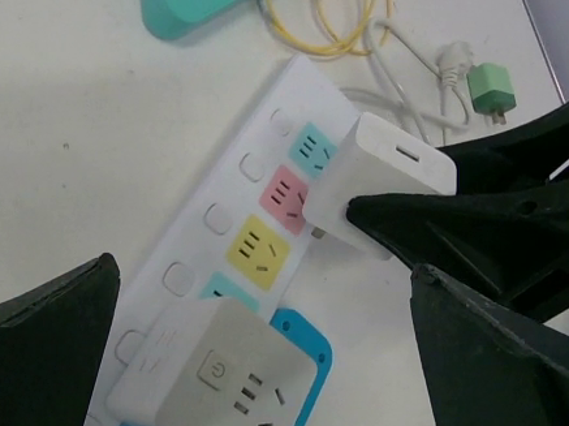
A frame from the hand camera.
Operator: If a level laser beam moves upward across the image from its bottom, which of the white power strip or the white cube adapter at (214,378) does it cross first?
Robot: The white cube adapter
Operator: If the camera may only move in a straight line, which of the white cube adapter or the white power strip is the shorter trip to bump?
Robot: The white cube adapter
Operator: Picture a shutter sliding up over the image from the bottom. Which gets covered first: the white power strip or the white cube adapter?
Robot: The white cube adapter
